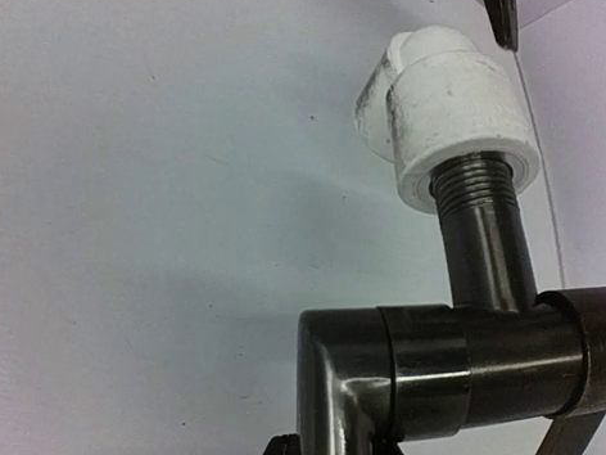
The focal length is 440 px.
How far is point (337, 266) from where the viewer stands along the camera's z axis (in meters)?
0.289

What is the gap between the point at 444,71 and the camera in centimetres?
9.8

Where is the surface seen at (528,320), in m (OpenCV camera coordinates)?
(0.044, 0.018, 0.078)

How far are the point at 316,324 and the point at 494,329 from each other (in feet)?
0.111

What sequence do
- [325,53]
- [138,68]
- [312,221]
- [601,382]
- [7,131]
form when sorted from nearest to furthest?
1. [601,382]
2. [7,131]
3. [138,68]
4. [312,221]
5. [325,53]

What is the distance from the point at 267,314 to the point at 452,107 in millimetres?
185

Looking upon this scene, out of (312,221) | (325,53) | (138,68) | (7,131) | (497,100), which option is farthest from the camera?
(325,53)

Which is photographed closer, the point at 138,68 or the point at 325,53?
the point at 138,68

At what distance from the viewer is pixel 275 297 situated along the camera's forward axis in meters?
0.258

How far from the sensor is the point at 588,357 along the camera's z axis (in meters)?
0.071

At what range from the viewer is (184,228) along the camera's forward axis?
0.786 feet

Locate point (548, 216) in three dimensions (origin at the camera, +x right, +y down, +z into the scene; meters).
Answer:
(0.305, -0.014, 0.493)

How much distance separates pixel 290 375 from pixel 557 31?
0.672 m

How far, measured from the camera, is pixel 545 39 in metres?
0.606

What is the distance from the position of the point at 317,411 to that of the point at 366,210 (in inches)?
10.05

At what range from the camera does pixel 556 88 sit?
1.899ft

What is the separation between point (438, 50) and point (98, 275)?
18.6 centimetres

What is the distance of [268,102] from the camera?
0.298m

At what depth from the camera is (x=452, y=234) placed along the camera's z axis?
9.3 centimetres

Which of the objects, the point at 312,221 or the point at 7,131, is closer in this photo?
the point at 7,131

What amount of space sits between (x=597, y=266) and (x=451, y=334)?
1.771 ft

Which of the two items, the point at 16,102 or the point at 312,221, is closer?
the point at 16,102

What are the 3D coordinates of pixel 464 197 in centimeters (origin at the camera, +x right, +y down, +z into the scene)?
(3.5, -0.7, 9.1)
